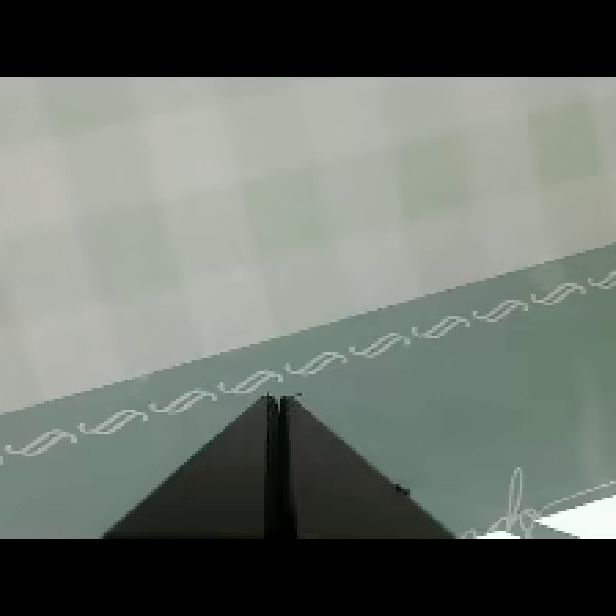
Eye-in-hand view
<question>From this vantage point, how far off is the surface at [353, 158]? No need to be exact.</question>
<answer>Somewhere near 13 inches.</answer>
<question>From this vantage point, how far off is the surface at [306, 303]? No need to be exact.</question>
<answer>Somewhere near 13 inches.</answer>
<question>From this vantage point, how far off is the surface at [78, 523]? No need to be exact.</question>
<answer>Somewhere near 13 inches.</answer>
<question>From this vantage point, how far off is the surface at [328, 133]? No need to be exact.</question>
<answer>Somewhere near 13 inches.</answer>
